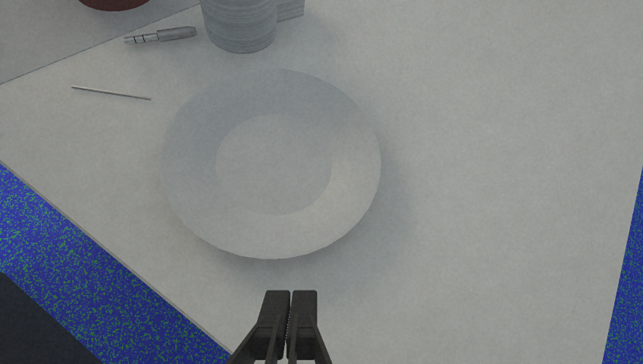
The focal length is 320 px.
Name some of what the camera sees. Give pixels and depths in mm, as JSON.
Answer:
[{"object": "plug", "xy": [163, 35], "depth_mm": 302}]

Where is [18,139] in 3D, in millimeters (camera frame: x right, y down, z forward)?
(-236, -33, 248)

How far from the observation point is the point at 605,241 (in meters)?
0.27

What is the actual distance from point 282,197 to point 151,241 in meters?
0.10

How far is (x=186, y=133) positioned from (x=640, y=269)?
1.71 metres

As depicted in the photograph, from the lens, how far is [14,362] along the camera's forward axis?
63.5 cm

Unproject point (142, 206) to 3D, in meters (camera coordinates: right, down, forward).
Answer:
(-0.134, 0.018, 0.238)

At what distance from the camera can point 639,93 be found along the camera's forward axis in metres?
0.36

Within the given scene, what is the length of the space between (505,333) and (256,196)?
8.20 inches

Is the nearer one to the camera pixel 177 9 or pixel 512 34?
pixel 177 9

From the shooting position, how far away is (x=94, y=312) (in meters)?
0.95

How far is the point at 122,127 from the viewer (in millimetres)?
264

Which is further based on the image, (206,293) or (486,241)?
(486,241)

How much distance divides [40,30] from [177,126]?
18.3 centimetres

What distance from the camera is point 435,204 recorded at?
26.9 cm

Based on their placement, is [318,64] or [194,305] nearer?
[194,305]

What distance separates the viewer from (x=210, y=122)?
26.4 cm

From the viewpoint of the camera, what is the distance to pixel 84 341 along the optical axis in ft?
3.01
